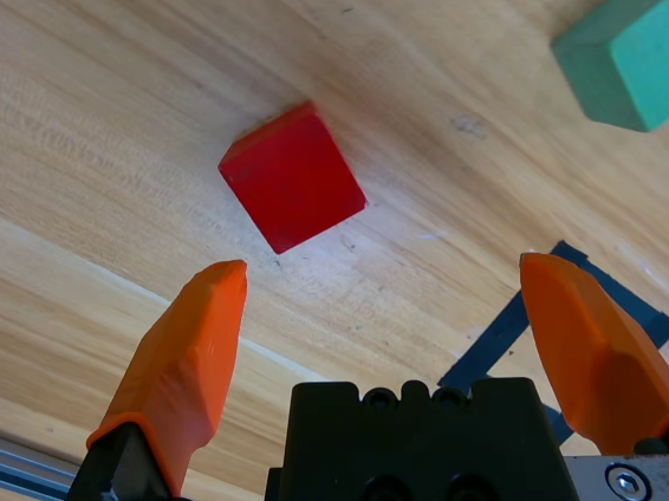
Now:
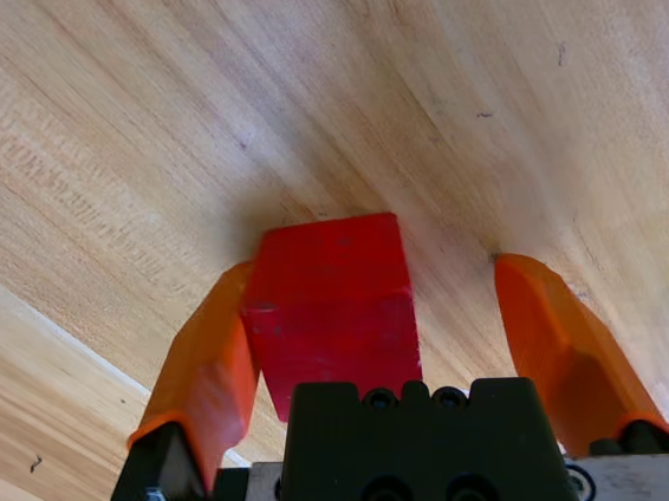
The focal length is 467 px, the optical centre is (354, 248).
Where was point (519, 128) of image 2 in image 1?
[374, 10]
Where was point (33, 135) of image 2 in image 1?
[61, 123]
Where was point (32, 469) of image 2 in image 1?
hidden
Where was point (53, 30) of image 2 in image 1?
[58, 44]
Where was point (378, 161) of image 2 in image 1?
[290, 66]
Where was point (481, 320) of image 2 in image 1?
[413, 168]
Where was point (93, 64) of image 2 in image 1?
[88, 59]
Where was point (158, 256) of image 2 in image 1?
[167, 190]
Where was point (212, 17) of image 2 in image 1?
[152, 2]
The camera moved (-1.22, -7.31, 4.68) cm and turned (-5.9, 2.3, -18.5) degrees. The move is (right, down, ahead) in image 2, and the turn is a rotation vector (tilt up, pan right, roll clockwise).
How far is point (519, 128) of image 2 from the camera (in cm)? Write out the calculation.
In image 1: (374, 10)
Lens distortion: small
Corrected for the turn = (374, 10) rotated by (5.9, -2.3, 18.5) degrees = (443, -35)
Shift in y = -35 - 128 = -163 px
Pixels from centre = -35 - 248 = -283 px
Depth = (focal length * move down - pixels from centre * move ahead) / shift = (467 * (-7.31) - (-283) * 4.68) / (-163) = (-3413.77 - (-1324.44)) / (-163) = -2089.33 / (-163) = 12.8 cm
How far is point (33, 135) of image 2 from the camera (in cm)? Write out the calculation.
In image 1: (61, 123)
Lens distortion: small
Corrected for the turn = (61, 123) rotated by (5.9, -2.3, 18.5) degrees = (88, -31)
Shift in y = -31 - 135 = -166 px
Pixels from centre = -31 - 248 = -279 px
Depth = (focal length * move down - pixels from centre * move ahead) / shift = (467 * (-7.31) - (-279) * 4.68) / (-166) = (-3413.77 - (-1305.72)) / (-166) = -2108.05 / (-166) = 12.7 cm
